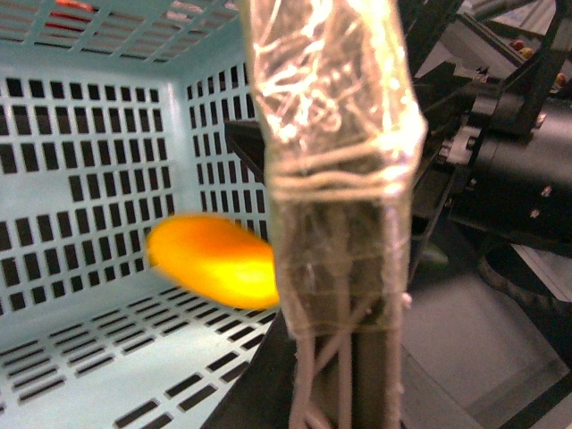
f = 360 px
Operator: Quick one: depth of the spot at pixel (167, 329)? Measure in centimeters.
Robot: Approximately 26.5 cm
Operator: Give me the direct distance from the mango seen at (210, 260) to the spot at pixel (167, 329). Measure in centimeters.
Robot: Approximately 6.3 cm
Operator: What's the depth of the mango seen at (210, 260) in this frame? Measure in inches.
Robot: Approximately 10.1 in
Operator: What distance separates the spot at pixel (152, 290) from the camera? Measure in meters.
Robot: Approximately 0.325 m
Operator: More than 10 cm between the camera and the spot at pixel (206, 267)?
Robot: Yes
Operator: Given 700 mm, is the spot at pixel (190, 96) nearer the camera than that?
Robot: Yes
